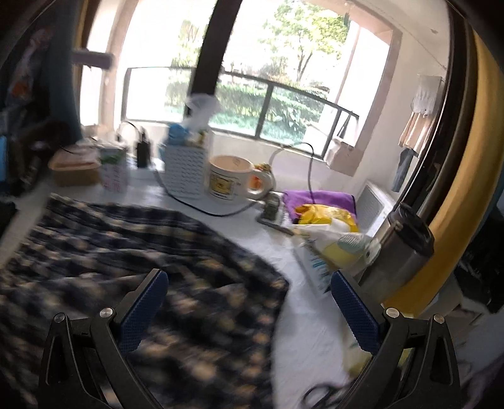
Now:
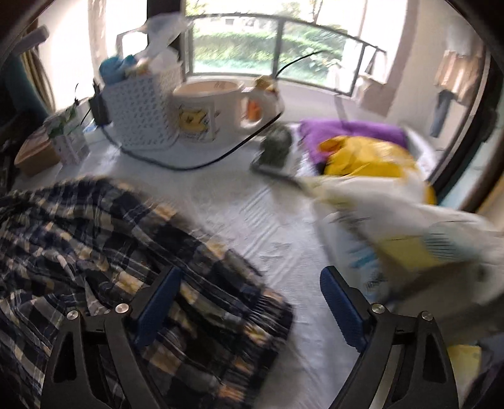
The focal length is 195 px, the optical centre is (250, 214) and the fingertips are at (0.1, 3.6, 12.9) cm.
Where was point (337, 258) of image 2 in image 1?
[305, 264]
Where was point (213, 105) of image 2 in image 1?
[236, 178]
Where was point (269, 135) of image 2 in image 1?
[268, 202]
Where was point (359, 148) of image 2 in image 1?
[317, 210]
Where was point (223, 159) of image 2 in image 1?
[239, 213]
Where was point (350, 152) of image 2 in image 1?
[312, 213]
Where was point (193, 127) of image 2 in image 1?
[221, 189]
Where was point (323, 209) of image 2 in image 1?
[297, 240]
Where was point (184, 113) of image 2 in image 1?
[218, 180]
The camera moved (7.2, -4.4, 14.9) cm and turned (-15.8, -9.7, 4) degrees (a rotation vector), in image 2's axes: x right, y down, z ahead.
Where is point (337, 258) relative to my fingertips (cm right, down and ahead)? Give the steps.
In image 1: (305, 264)
Lens distortion: small
Corrected for the turn = (305, 264) rotated by (15.8, 9.7, -4) degrees = (342, 205)
Disparity in y = 205 - 258 = -53 px
Pixels from centre = 205 - 214 = -9 px
Depth = (focal length × move down - pixels from centre × move ahead) / disparity = (195 × (-4.4) - (-9) × 14.9) / (-53) = (-858 - (-134.1)) / (-53) = -723.9 / (-53) = 13.7 cm
Right of the camera ≈ 6.7 cm
Down from the camera ≈ 3.4 cm
Offset = (right, down, depth) - fingertips = (6.7, 3.4, 13.7) - (0.1, 3.6, 12.9) = (6.6, -0.2, 0.8) cm
Is that point where the fingertips would close? no
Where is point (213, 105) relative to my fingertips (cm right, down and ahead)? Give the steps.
In image 1: (236, 178)
Lens distortion: too large to triangulate
Depth ≈ 19.9 cm
Right of the camera ≈ -4.4 cm
Down from the camera ≈ -12.8 cm
Offset = (right, down, depth) - fingertips = (-4.4, -12.8, 19.9) - (0.1, 3.6, 12.9) = (-4.5, -16.4, 7.0) cm
Is that point where the fingertips would close? no
